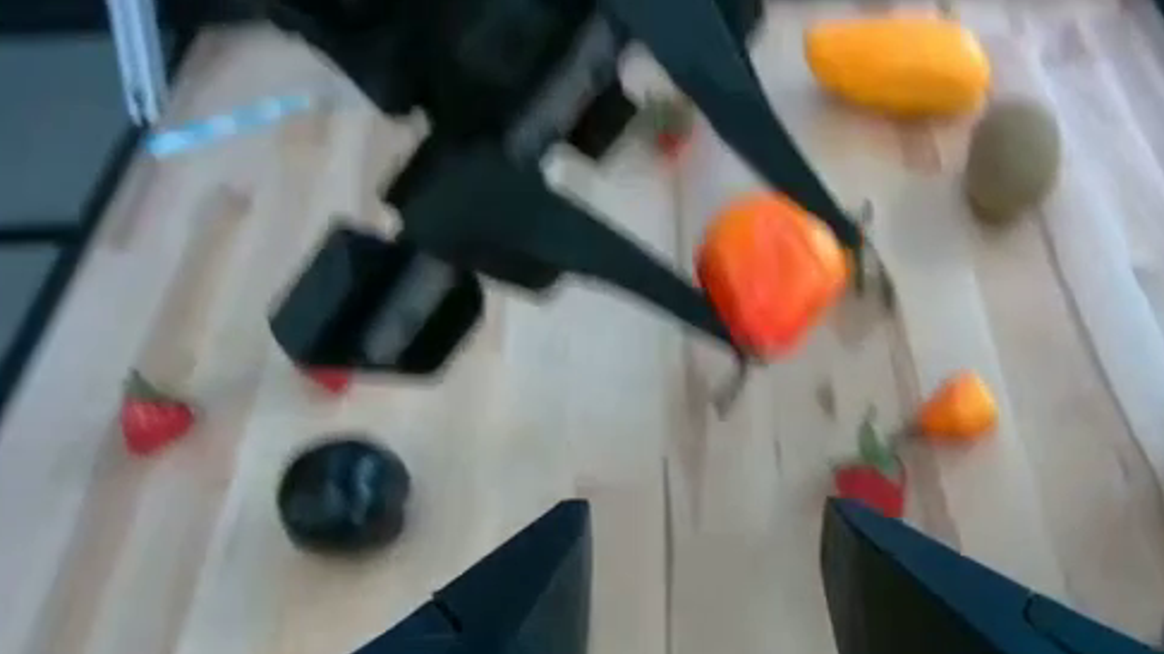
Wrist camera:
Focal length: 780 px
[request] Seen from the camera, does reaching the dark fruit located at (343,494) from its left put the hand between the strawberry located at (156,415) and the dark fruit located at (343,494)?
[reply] yes
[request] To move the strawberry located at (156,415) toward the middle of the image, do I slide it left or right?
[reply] right
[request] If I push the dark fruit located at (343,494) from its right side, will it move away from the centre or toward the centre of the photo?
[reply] away from the centre
